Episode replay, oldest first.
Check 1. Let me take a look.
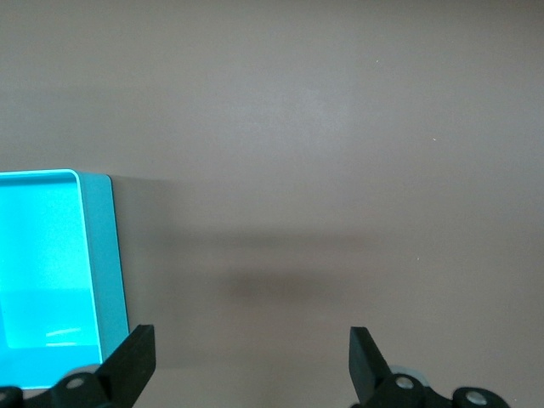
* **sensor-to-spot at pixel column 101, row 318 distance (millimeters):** 480
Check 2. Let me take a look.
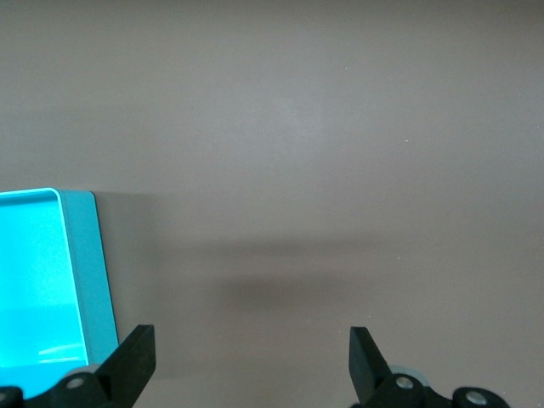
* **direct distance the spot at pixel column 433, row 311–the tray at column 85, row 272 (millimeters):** 573
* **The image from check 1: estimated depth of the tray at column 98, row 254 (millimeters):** 482
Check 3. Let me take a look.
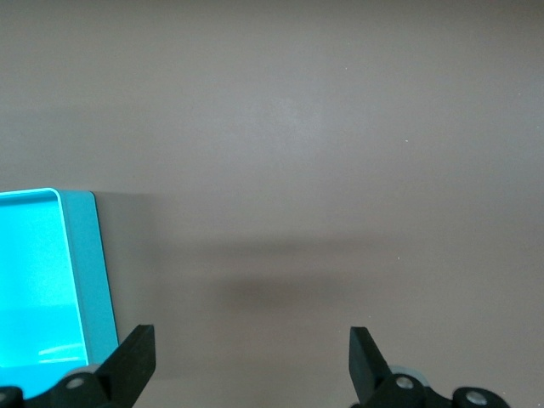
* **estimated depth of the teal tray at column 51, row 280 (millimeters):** 569
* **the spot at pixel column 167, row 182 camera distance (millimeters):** 551
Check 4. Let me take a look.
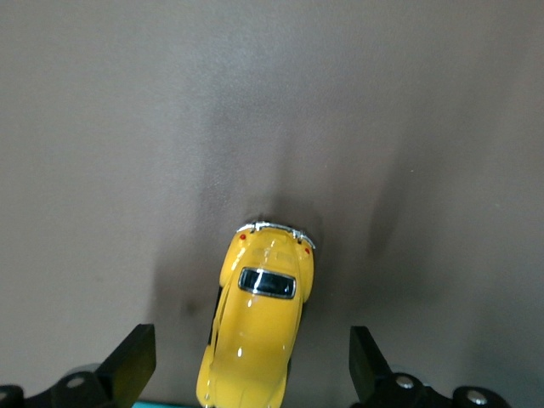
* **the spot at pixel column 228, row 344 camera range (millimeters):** 142
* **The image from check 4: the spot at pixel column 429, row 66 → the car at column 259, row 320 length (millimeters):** 143
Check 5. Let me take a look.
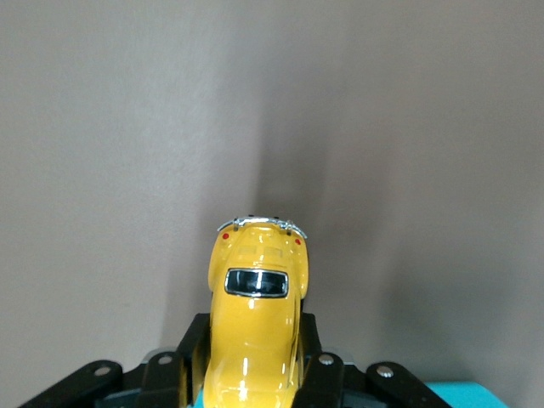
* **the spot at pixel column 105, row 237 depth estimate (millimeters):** 237
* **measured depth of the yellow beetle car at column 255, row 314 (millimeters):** 142
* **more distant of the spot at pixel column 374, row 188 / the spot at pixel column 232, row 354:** spot at pixel column 374, row 188
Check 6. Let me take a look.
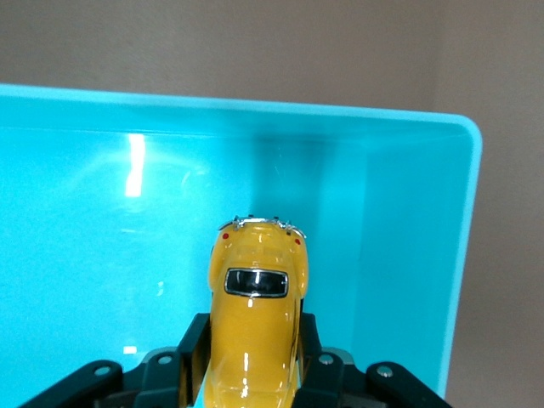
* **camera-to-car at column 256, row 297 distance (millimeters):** 137
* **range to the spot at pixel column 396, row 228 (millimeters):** 215
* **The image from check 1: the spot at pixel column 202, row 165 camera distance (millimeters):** 536
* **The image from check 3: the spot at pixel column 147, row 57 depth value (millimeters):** 529
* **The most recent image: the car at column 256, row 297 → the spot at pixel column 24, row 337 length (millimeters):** 194
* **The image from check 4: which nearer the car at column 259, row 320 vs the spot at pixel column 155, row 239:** car at column 259, row 320
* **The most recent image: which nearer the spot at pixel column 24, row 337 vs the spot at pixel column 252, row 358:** spot at pixel column 252, row 358
